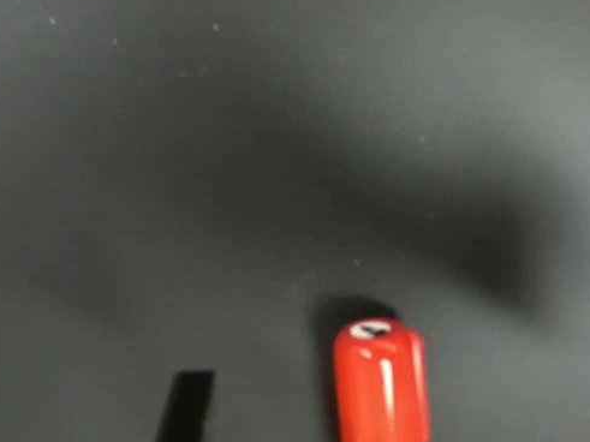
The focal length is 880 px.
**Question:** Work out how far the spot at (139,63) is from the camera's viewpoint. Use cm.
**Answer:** 18.5 cm or so.

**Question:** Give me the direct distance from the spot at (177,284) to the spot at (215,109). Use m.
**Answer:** Approximately 0.040 m.

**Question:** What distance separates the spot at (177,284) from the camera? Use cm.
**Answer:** Somewhere near 19.7 cm.

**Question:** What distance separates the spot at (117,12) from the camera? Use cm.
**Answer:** The depth is 18.3 cm.

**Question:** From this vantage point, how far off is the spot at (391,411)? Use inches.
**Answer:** The camera is 7.4 in from the spot at (391,411).

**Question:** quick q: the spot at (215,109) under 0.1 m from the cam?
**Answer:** No

